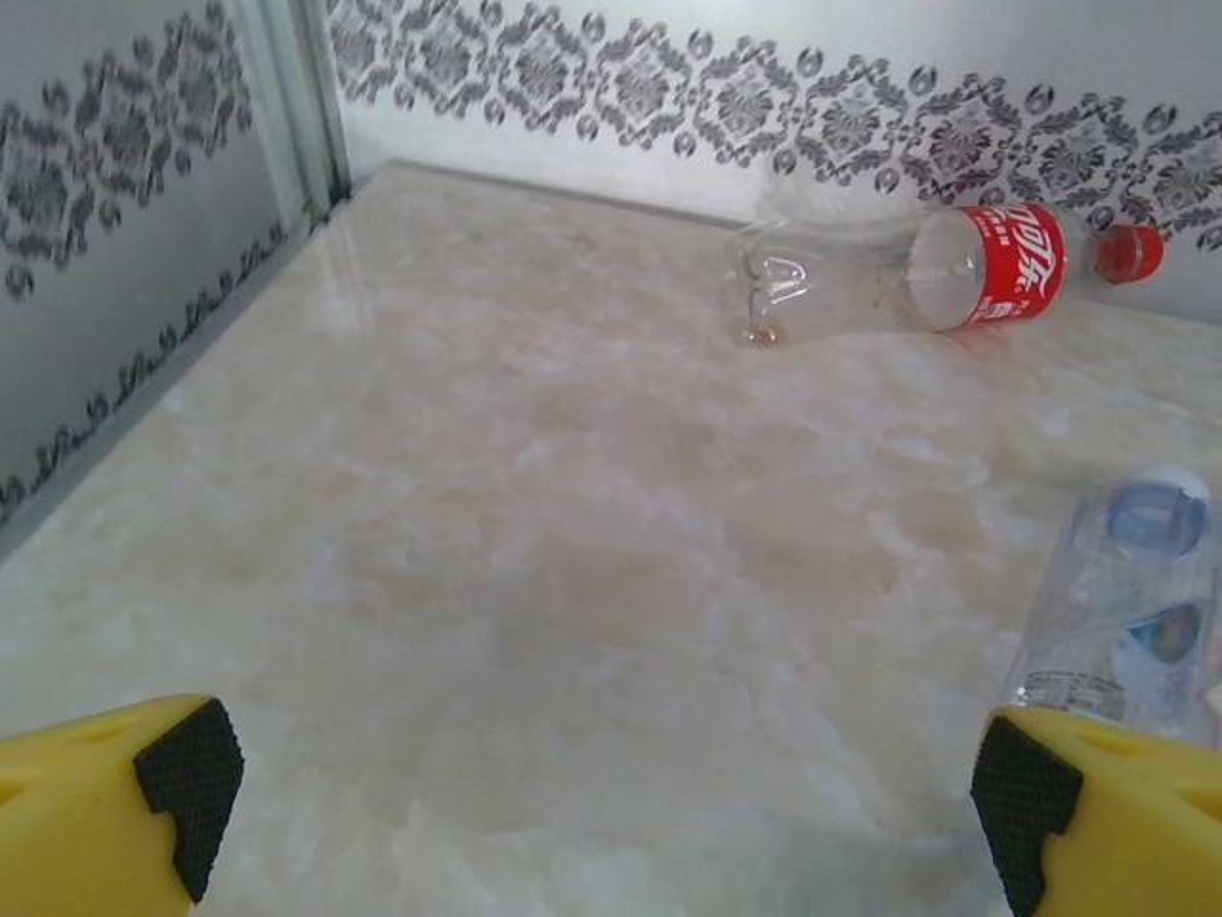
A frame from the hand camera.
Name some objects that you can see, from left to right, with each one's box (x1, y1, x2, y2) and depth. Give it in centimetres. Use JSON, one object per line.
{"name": "clear plastic water bottle", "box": [729, 204, 1163, 344], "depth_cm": 37.8}
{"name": "clear plastic water bottle", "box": [1004, 466, 1218, 745], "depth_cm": 28.8}

